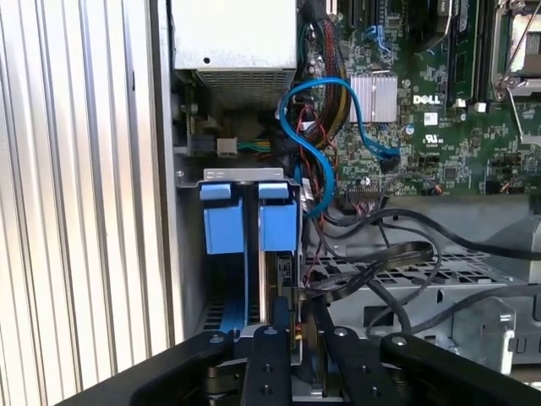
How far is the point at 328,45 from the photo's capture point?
0.792 feet

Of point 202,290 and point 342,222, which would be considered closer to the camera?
point 202,290

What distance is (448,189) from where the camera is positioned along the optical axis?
33.5cm

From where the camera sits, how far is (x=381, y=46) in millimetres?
296

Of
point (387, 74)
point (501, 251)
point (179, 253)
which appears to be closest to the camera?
point (179, 253)

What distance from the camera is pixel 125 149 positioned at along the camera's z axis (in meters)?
0.334

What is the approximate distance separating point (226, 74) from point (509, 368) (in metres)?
0.242

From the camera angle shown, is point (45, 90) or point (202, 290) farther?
point (45, 90)

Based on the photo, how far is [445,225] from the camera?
35.1 centimetres

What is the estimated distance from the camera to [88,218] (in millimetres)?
340

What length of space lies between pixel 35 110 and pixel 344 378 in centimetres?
37.3

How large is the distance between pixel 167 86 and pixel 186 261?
0.105 metres

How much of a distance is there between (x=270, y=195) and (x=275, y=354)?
10.5 centimetres

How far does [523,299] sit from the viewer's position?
0.872 ft

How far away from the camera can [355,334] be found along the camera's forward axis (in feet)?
0.349

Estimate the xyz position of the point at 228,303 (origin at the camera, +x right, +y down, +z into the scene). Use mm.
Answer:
(-34, 80, 280)

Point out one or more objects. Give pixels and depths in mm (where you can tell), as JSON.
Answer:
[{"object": "disk", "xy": [279, 233], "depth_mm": 190}, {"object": "green motherboard", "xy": [439, 101], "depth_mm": 320}, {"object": "looping blue cable", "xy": [325, 80]}]

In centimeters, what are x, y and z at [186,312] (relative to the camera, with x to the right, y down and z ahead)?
(-5.4, 6.7, 21.5)
